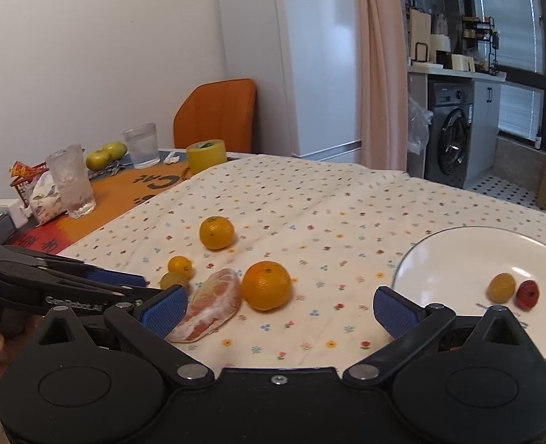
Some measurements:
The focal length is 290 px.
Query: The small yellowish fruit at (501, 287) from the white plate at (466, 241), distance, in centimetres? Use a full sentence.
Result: Measured in 3D, the distance from the small yellowish fruit at (501, 287) to the white plate at (466, 241) is 6.1 centimetres.
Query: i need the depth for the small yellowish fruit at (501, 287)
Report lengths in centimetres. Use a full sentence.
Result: Along the camera's viewing axis, the small yellowish fruit at (501, 287) is 18.5 centimetres out.
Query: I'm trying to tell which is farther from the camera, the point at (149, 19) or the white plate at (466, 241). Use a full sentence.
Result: Between the point at (149, 19) and the white plate at (466, 241), the object deeper in the scene is the point at (149, 19).
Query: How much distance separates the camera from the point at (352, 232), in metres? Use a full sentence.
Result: Along the camera's viewing axis, the point at (352, 232) is 0.327 metres out.
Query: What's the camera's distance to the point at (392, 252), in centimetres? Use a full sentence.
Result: The point at (392, 252) sits 28.6 centimetres from the camera.
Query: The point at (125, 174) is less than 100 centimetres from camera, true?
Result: yes
